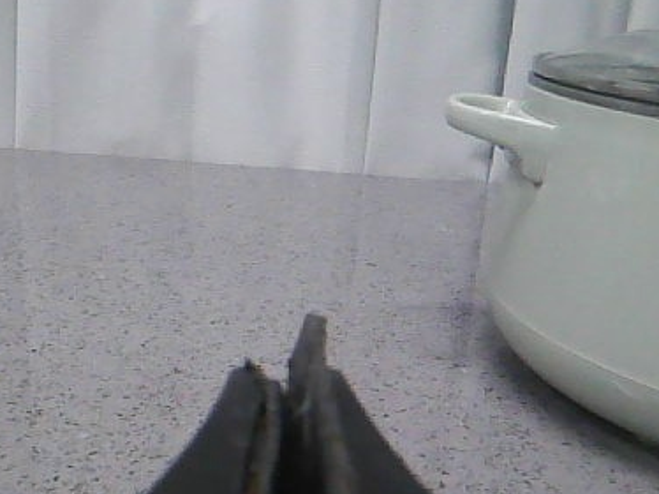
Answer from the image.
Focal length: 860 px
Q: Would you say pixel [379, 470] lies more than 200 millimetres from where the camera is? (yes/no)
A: No
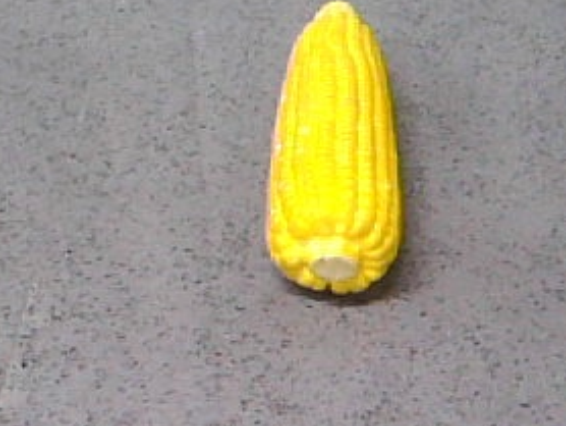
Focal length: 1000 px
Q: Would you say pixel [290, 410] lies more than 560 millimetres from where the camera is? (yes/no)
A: No
